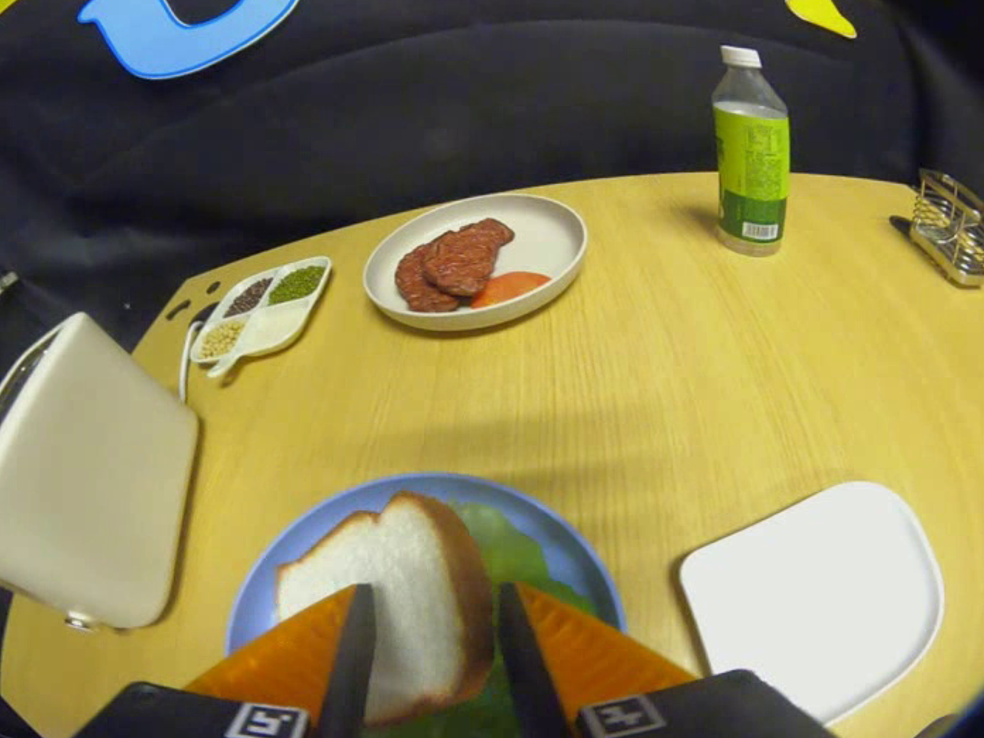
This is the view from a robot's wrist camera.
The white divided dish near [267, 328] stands 2.4 centimetres high.
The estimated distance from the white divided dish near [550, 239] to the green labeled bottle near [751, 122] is 23.7 centimetres.
